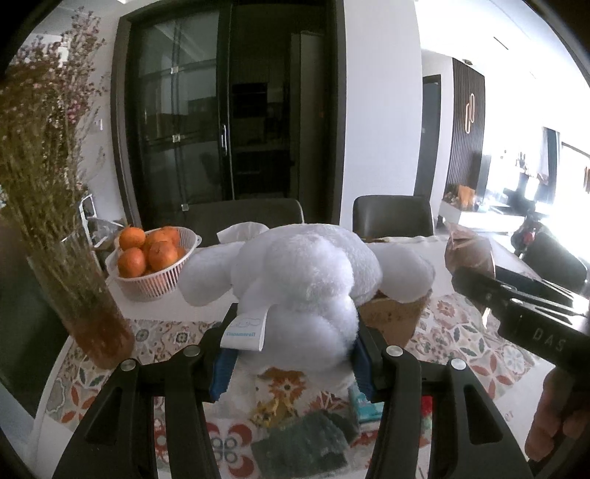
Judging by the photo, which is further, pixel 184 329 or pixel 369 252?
pixel 184 329

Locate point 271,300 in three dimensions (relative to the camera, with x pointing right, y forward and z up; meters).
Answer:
(-0.009, 0.093, -0.021)

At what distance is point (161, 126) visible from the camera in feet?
3.875

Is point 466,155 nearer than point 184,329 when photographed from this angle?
No

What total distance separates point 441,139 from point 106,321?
130.75 inches

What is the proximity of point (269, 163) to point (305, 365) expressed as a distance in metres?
1.610

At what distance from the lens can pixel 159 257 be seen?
0.415m

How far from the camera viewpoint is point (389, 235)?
74.3cm

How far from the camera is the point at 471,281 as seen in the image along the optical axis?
115 mm

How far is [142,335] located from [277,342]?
1.351 feet

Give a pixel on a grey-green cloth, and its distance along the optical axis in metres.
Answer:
(306,442), 0.178 metres

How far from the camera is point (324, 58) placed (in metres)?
1.165

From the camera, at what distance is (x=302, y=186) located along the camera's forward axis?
1.660 metres

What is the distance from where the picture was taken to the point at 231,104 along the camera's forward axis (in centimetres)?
121.6

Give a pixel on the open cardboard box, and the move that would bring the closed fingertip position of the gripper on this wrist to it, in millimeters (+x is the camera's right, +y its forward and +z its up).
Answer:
(395, 317), offset (129, 126, -49)

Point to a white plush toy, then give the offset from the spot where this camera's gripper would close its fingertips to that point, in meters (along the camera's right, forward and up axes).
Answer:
[306, 284], offset (0.006, -0.042, 0.021)

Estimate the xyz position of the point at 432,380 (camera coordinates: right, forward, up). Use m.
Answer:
(0.051, 0.061, -0.047)

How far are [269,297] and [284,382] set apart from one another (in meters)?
0.271

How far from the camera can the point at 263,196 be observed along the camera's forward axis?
1.658m

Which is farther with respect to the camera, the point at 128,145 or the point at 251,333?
the point at 128,145
